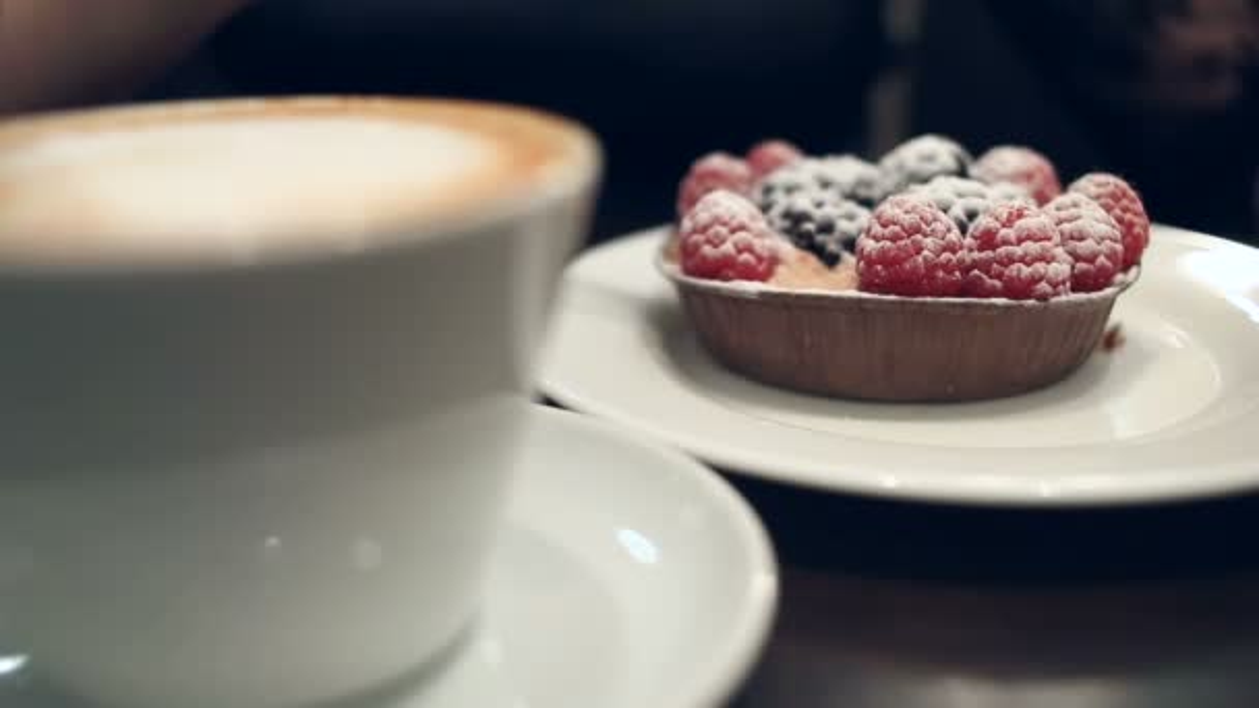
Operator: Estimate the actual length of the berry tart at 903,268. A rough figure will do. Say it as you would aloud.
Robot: nine centimetres
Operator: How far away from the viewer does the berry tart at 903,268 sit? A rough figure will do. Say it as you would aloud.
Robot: thirty-five centimetres
